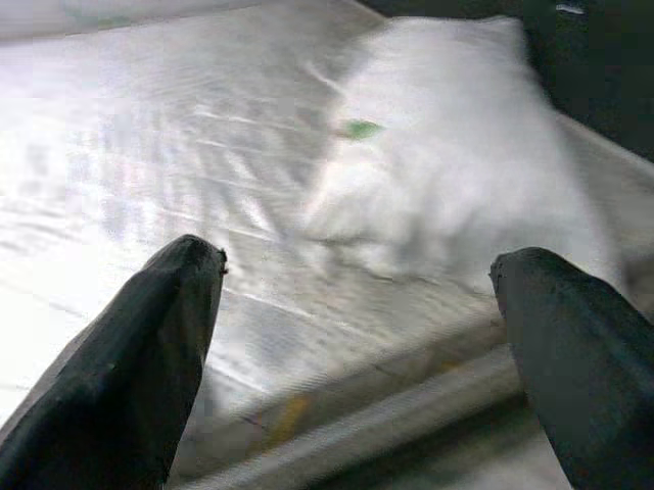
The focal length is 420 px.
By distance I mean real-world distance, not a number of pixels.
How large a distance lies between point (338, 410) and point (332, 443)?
43 mm

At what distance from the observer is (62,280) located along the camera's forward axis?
0.546 metres

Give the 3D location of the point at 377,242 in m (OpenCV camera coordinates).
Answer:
(0.060, 0.000, 0.493)

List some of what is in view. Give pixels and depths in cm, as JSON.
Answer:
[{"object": "pillow", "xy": [460, 175], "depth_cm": 45.3}]

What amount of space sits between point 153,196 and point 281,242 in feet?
0.794

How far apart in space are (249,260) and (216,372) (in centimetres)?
15.9

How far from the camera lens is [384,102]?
54.3 cm

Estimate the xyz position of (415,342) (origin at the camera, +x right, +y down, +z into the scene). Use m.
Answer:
(0.097, 0.110, 0.458)

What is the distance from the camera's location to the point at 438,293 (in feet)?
1.645

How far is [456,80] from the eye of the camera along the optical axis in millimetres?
543

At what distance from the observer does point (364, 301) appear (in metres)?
0.496

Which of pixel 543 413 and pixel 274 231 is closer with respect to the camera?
pixel 543 413

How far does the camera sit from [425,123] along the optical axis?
0.493 metres

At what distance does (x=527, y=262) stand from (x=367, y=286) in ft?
1.395

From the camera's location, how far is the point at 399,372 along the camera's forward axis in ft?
1.467

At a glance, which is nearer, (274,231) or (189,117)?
(274,231)

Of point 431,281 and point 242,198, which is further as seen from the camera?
point 242,198

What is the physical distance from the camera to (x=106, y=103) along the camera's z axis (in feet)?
2.962
